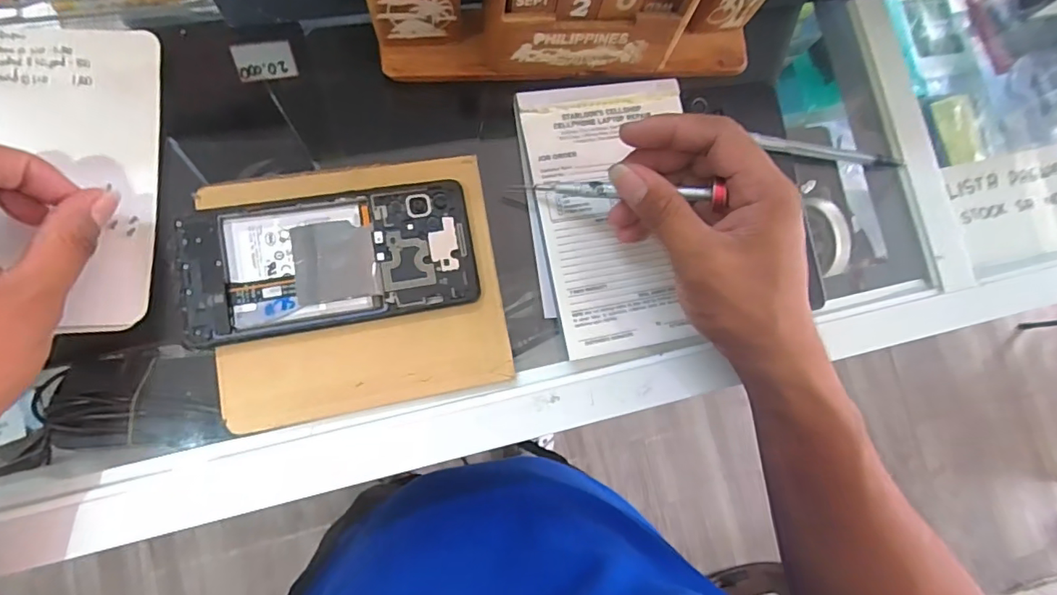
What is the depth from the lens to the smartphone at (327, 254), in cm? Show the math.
Edge pixels: (178, 284), (471, 234)
True size across the view ≈ 16.5 cm
Size in pixels = √((471 − 178)² + (284 − 234)²) = 297 px
Focal length ≈ 530 px
Depth = focal length × true size / size in pixels = 530 × 16.5 / 297 = 29.4 cm
